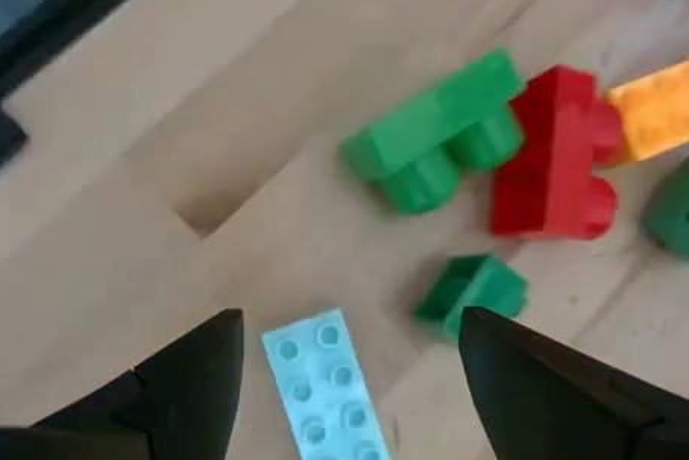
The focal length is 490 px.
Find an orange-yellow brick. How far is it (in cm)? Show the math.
Pixel: (685, 100)
Edge pixels: (660, 71), (687, 142)
Size in the image = √((687 - 660)² + (142 - 71)²) = 76 px
Real size ≈ 3.1 cm
Depth = focal length × real size / size in the image = 490 × 3.1 / 76 = 20.0 cm
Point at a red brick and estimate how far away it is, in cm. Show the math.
Pixel: (556, 152)
Edge pixels: (552, 236), (563, 65)
Size in the image = √((563 - 552)² + (236 - 65)²) = 171 px
Real size ≈ 6.4 cm
Depth = focal length × real size / size in the image = 490 × 6.4 / 171 = 18.3 cm
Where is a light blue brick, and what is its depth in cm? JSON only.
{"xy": [330, 401], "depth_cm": 18.3}
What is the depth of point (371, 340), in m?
0.196
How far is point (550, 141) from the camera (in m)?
0.178
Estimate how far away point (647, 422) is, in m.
0.057
